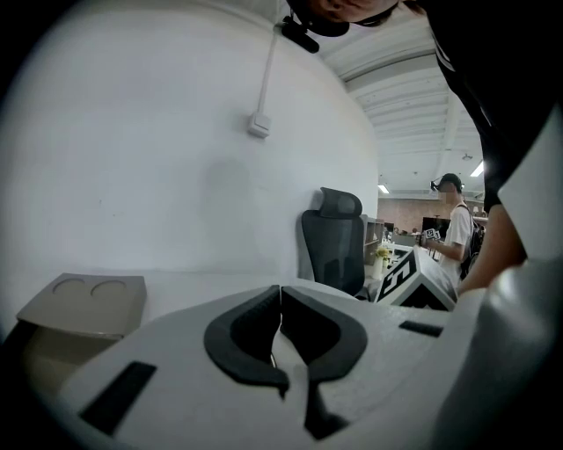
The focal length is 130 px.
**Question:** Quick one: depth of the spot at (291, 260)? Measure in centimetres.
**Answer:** 71.4 cm

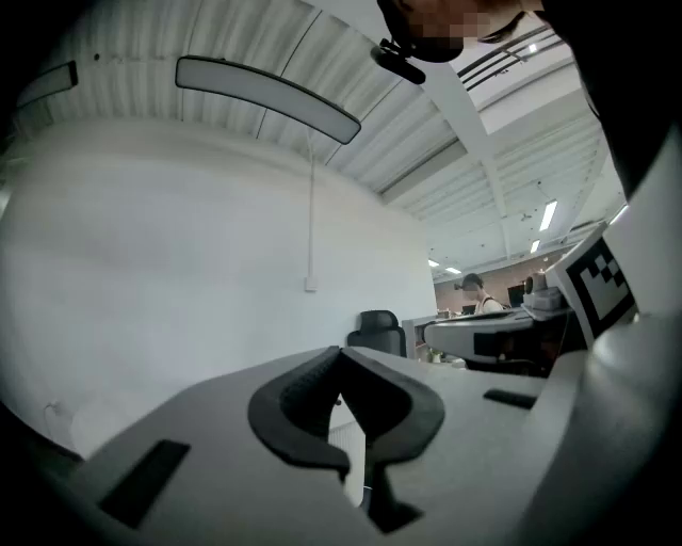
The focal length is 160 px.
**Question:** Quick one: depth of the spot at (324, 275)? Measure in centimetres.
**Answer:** 118.3 cm

